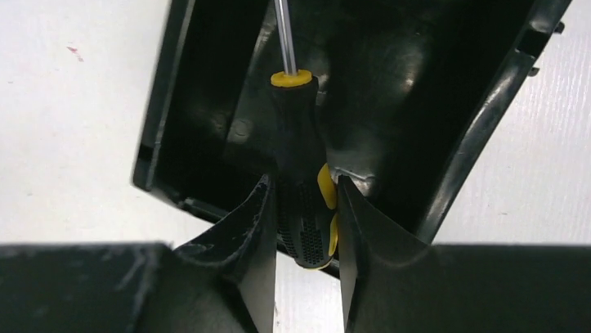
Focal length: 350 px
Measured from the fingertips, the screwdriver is 2.1cm away.
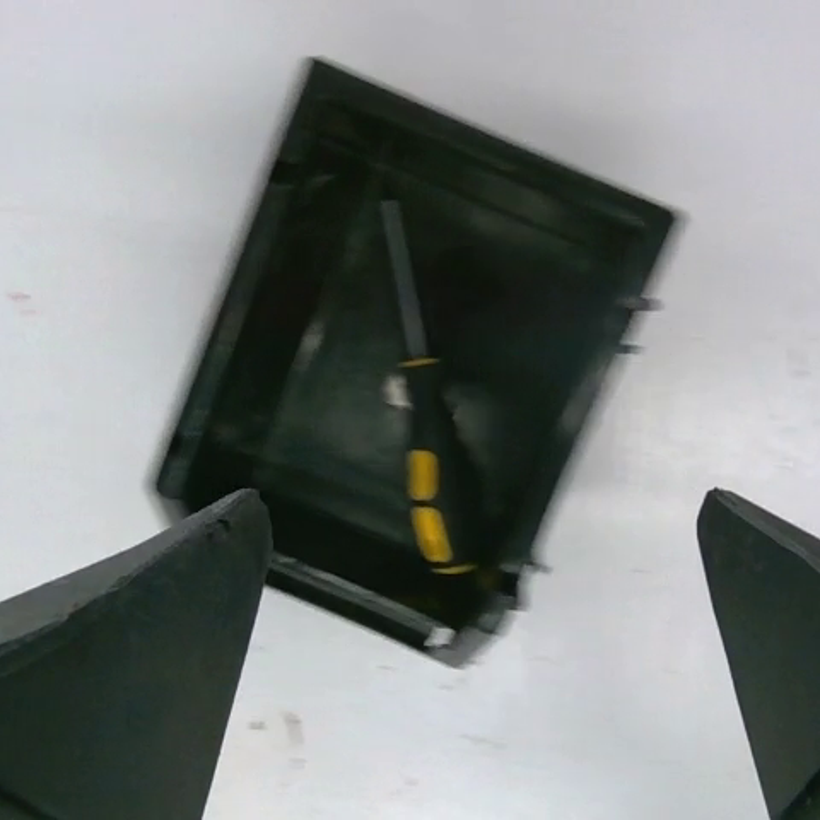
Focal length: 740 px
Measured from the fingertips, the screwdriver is 13.7cm away.
